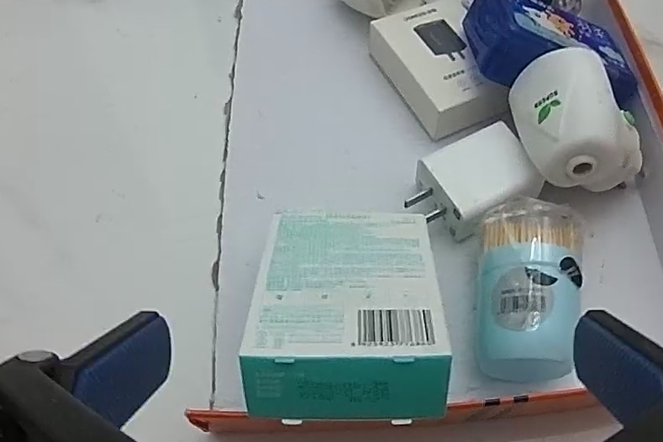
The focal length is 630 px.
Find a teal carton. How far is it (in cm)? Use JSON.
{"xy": [346, 316], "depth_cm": 21.5}
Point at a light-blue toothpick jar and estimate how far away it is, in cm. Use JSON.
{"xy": [529, 297], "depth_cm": 24.2}
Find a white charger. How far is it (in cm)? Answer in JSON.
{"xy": [481, 182], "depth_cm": 29.4}
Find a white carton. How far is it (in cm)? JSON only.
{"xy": [427, 72], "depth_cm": 33.1}
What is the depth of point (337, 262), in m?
0.246
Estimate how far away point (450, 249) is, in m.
0.300
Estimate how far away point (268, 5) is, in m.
0.398
